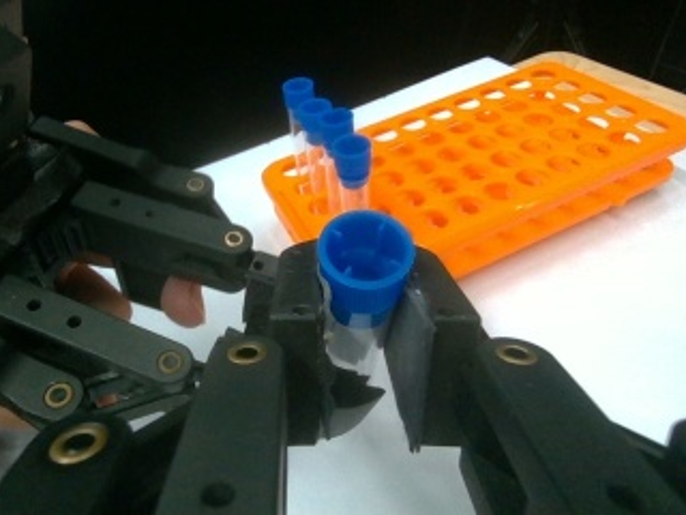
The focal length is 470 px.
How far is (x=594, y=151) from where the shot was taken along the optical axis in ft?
0.944

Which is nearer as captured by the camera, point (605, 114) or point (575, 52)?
point (605, 114)

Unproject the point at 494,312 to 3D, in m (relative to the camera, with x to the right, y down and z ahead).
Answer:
(0.084, 0.031, 0.269)

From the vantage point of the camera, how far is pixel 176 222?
0.124 meters

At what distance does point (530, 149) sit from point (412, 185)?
0.269ft

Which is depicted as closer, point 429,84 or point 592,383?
point 592,383

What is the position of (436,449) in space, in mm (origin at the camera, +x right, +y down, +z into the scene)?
(43, 89, 219)

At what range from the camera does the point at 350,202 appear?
0.694ft

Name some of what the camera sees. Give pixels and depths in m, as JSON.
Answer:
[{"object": "blue cap", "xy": [365, 262], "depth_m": 0.075}]

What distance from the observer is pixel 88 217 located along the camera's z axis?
12.2 centimetres

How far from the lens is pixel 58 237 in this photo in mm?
122

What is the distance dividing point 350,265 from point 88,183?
0.292 feet

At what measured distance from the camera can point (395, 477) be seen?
0.695 feet

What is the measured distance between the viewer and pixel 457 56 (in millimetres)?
1318

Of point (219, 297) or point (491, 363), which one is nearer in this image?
point (491, 363)

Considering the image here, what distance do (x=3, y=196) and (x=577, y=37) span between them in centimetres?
153.3

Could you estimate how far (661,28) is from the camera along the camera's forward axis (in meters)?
1.212

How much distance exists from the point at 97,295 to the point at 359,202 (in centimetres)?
11.5
